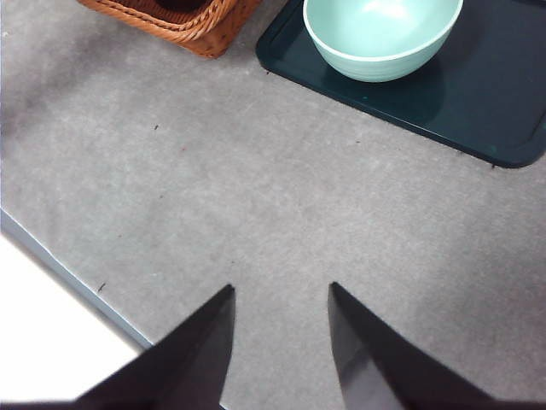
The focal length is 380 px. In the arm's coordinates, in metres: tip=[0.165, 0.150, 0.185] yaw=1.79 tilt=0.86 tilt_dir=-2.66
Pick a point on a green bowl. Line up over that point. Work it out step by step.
Green bowl: at (382, 35)
Spot straight below the gripper: (348, 346)
Offset right in the image ~ 0.052 m
Offset up in the image ~ 0.265 m
Image right, in the arm's axes = (cos(yaw), sin(yaw)) = (cos(1.79), sin(1.79)) = (-0.217, 0.976)
Image up, in the arm's axes = (-sin(yaw), cos(yaw)) = (-0.976, -0.217)
Move = offset right * image right + offset up * image up = 0.052 * (-0.217, 0.976) + 0.265 * (-0.976, -0.217) = (-0.270, -0.007) m
New position = tip + move = (0.165, 0.150) + (-0.270, -0.007) = (-0.105, 0.143) m
Length of the move = sqrt((-0.270)**2 + (-0.007)**2) = 0.270 m
Lined up already (within 0.02 m)? 0.270 >= 0.02, so no
